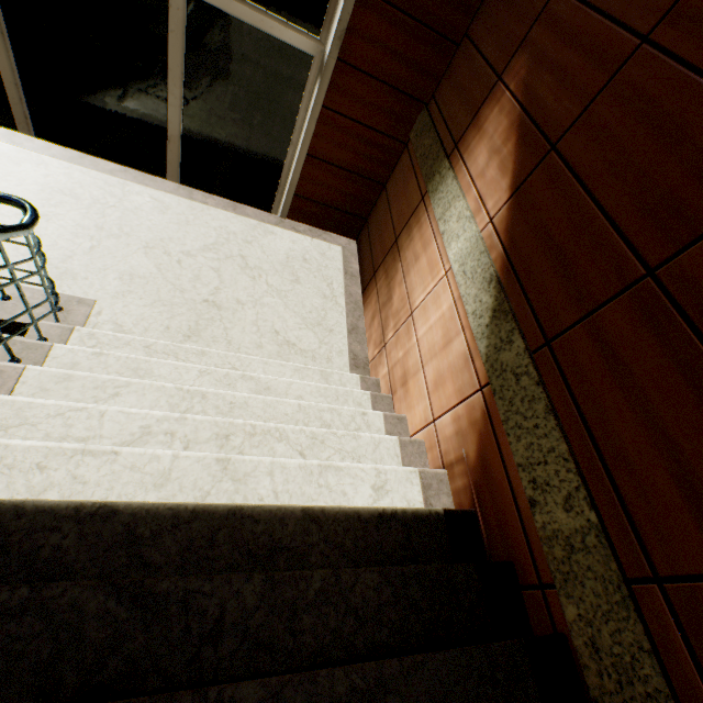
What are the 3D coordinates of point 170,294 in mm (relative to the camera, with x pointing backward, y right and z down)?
(-3191, -1641, -514)

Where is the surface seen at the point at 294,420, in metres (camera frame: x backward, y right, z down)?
(-2.44, -0.39, 0.48)

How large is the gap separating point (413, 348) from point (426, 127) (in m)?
2.19

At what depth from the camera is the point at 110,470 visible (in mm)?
1562

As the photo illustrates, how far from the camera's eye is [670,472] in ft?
4.01

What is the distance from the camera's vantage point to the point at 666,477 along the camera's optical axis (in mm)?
1231

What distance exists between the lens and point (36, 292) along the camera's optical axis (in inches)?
107

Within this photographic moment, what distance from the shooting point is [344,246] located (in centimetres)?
465

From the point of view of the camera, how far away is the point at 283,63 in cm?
332

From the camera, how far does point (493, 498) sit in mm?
1901

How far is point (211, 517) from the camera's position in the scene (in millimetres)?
1468

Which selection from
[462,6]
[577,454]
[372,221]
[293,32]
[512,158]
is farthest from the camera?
[372,221]

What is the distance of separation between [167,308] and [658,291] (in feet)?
10.9

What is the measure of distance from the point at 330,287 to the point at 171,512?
3.06 metres

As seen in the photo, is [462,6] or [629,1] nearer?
[629,1]

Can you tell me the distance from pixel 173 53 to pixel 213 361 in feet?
9.30

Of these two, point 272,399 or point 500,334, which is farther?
point 272,399

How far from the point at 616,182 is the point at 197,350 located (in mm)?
2822

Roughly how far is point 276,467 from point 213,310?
6.41 feet

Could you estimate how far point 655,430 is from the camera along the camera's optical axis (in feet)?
4.22

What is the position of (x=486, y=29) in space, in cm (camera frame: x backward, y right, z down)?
(-280, 107, -257)

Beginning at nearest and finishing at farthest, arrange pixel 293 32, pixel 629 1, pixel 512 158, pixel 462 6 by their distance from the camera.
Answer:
1. pixel 629 1
2. pixel 512 158
3. pixel 462 6
4. pixel 293 32

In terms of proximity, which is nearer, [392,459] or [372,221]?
[392,459]
